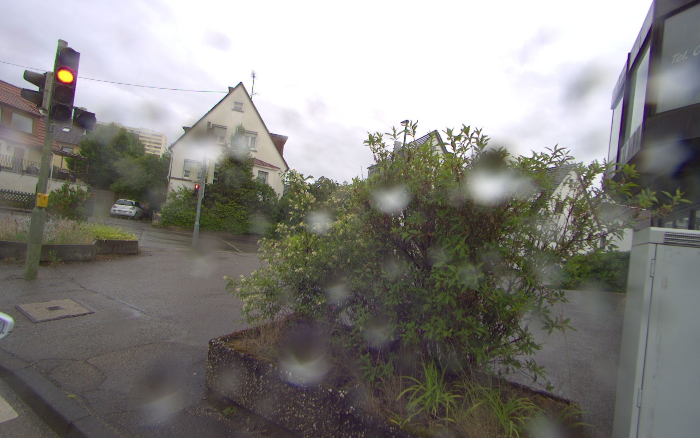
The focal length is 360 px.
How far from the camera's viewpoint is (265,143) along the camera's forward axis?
2793 cm

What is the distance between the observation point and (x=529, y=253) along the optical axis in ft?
7.85

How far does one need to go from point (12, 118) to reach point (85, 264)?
29675 mm

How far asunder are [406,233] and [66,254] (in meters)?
7.23

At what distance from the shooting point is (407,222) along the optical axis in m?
2.45

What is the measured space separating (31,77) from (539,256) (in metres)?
6.99

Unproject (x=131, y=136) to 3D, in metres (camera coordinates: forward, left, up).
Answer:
(39.16, 23.95, 9.64)

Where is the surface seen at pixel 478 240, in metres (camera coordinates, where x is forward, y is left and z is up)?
(2.00, -0.71, -0.06)

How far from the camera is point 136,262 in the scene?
7.87 meters

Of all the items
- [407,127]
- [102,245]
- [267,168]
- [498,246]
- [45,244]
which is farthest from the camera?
[267,168]

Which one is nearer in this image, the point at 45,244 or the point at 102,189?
the point at 45,244

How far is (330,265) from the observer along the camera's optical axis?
9.51 ft

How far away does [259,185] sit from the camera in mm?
25336

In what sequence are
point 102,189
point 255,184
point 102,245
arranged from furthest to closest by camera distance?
1. point 102,189
2. point 255,184
3. point 102,245

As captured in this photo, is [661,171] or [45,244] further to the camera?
[661,171]

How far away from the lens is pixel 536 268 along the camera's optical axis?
2314mm

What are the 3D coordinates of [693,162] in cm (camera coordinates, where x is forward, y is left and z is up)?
(736, -699, 131)

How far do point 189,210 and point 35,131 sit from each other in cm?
1667

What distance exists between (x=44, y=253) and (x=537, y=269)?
7709 millimetres

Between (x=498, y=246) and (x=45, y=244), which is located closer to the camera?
(x=498, y=246)

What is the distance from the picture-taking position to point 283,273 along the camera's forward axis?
8.74 meters

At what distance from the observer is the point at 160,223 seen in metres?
23.2

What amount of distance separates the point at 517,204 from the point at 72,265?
7.86 meters
